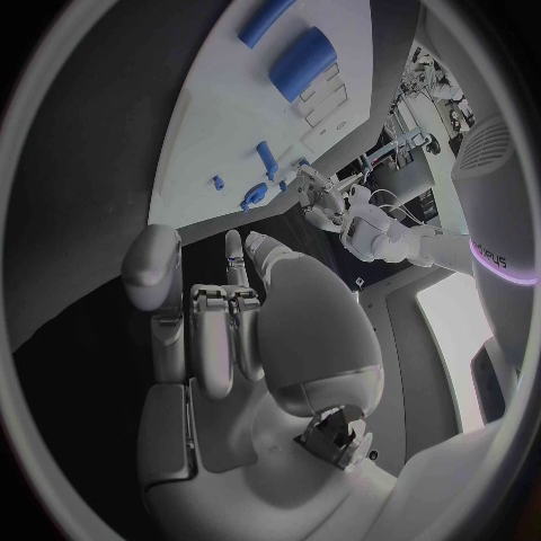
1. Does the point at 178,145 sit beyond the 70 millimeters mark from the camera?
yes
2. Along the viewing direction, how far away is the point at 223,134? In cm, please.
12.9 centimeters from the camera.
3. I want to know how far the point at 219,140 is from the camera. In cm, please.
I'd say 13.2 centimeters.
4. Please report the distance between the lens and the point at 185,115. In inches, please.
3.3 inches or so.
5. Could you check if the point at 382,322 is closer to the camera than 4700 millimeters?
yes
